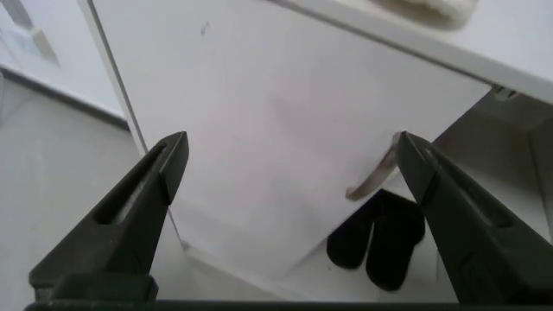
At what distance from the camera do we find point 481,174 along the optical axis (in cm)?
45.2

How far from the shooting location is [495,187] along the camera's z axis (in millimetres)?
429

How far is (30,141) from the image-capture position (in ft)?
3.215

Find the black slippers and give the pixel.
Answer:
(380, 238)

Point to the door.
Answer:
[259,112]

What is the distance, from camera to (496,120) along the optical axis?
49.4cm

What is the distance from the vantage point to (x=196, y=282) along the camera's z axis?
31.93 inches
